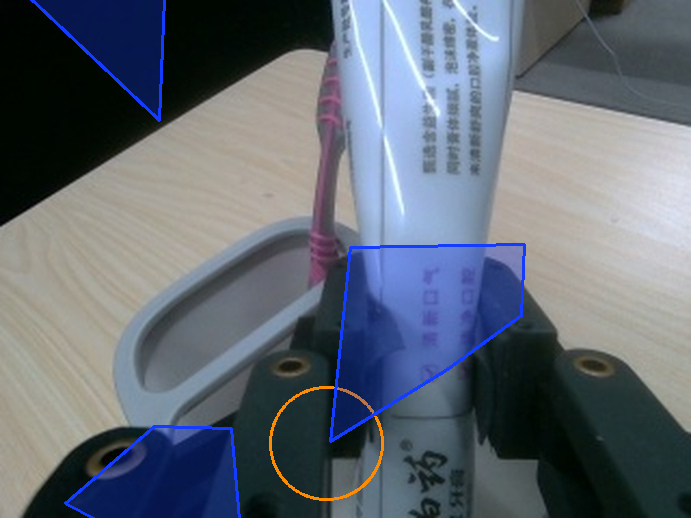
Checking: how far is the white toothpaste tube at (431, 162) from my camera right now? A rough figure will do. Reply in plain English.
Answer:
Its depth is about 8 cm.
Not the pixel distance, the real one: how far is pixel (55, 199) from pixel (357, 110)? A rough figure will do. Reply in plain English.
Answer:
It's about 43 cm.
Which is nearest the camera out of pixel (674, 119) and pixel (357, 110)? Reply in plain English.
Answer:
Closer: pixel (357, 110)
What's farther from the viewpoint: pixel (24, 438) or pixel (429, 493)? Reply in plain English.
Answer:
Pixel (24, 438) is the more distant one.
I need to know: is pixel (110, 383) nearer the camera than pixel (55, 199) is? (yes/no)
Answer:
yes
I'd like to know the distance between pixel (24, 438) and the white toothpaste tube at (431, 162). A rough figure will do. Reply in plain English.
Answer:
That's roughly 28 cm.
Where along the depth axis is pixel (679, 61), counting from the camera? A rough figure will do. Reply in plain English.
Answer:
It's roughly 149 cm from the lens.
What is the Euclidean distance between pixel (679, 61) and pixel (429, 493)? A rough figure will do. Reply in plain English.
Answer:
191 cm or so.
